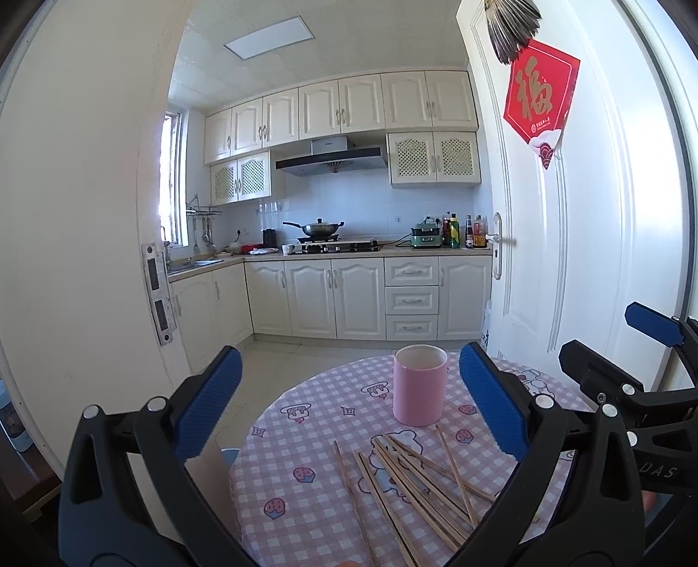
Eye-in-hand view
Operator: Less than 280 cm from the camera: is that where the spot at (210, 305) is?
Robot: Yes
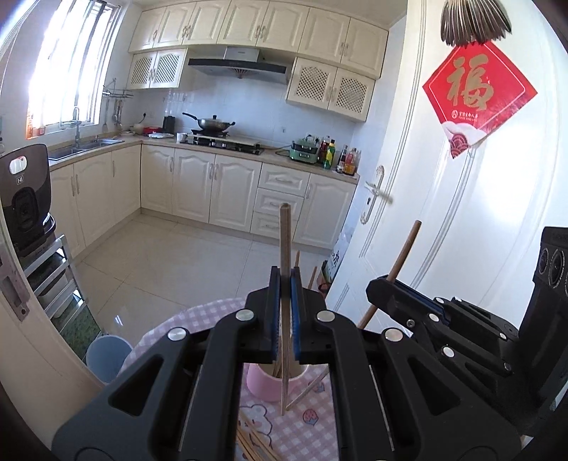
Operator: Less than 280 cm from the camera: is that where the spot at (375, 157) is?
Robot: Yes
